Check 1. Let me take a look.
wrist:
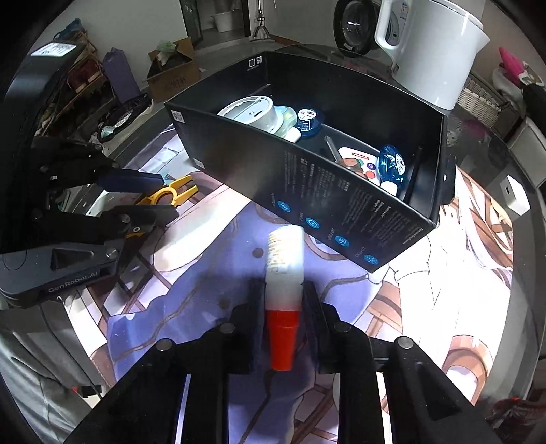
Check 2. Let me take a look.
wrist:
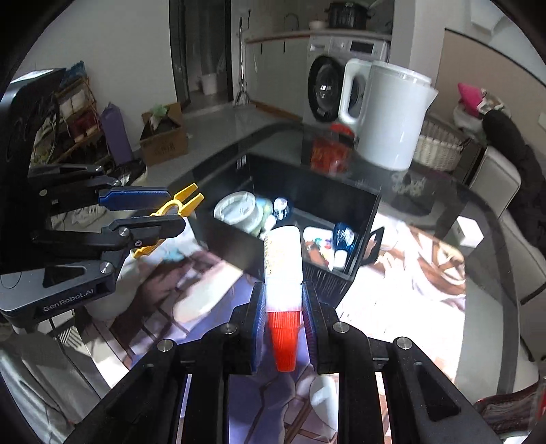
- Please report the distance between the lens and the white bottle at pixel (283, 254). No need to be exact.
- 123 millimeters
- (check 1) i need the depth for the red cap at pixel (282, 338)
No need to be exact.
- 105 millimeters
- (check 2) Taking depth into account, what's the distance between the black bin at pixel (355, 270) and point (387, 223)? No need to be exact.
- 174 millimeters
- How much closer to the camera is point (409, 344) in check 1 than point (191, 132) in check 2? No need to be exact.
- 1536 millimeters
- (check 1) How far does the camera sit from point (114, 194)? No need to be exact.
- 165 millimeters
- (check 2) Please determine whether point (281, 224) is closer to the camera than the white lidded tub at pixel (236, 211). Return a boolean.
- false
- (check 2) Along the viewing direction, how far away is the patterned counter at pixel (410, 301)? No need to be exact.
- 200 millimeters
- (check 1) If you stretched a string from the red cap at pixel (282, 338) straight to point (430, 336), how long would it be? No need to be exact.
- 110 millimeters
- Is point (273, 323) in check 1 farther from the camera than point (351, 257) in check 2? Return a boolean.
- false
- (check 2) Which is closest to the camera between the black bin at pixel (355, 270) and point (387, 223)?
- the black bin at pixel (355, 270)
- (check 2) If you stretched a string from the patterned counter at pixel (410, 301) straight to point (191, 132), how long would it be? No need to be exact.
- 1987 millimeters
